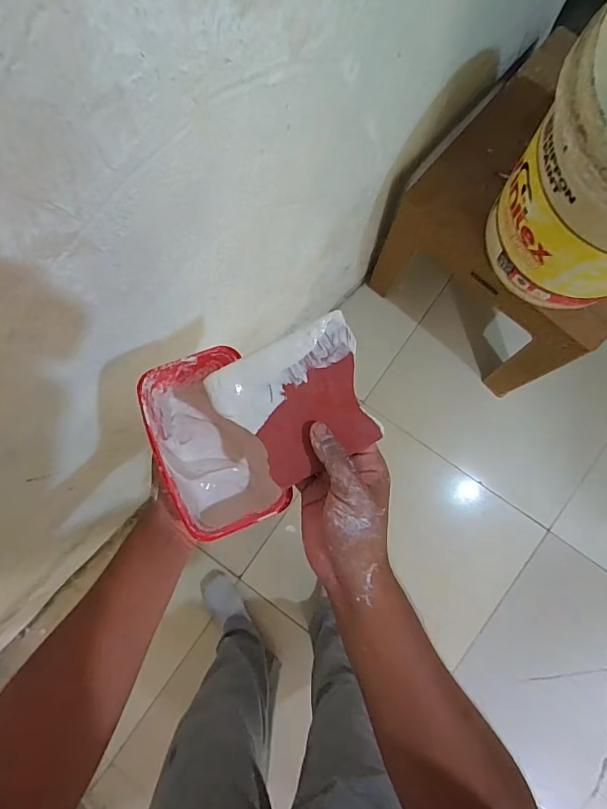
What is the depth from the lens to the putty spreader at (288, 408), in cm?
35.5
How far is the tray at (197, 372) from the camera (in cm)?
41.6
